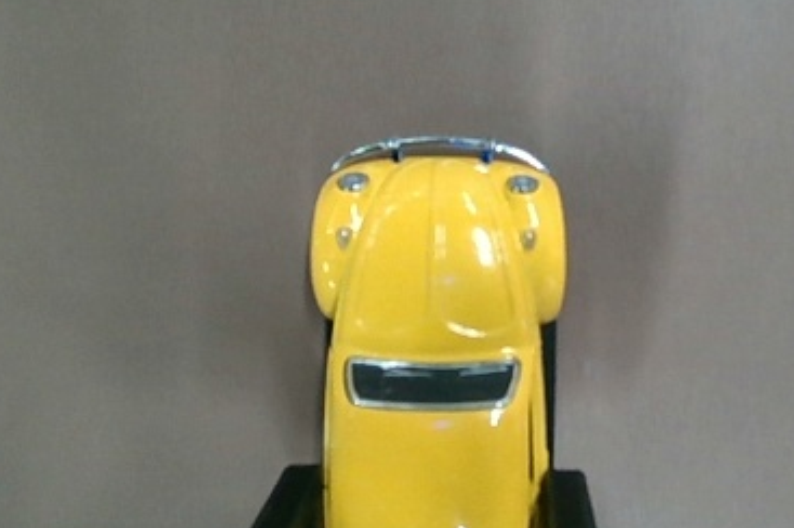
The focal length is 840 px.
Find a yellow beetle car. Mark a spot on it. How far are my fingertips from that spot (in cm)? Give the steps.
Where the fingertips would meet: pixel (439, 516), depth ≈ 16.4 cm
Yellow beetle car: pixel (438, 234), depth ≈ 14.4 cm
Ahead = object depth − fingertip depth = 14.4 − 16.4 = -2.0 cm
Right of the fingertips ≈ 0.1 cm
Down from the fingertips ≈ -5.6 cm
Straight-line distance = √(ahead² + right² + down²) = √((-2.0)² + 0.1² + (-5.6)²) = 5.9 cm
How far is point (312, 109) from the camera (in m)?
0.17
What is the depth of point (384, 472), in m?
0.14
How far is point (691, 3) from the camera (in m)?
0.17
